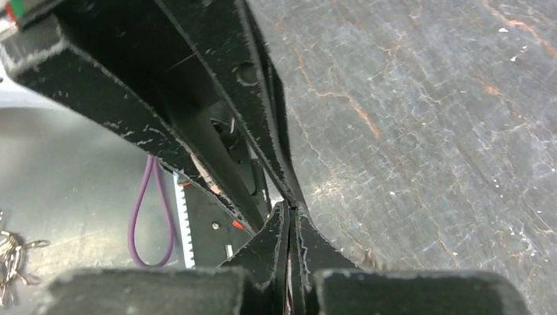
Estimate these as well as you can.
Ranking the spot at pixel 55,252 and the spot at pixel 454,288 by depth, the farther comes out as the spot at pixel 55,252.
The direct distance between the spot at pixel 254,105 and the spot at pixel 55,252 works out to 505 mm.
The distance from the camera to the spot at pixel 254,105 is 130 mm.
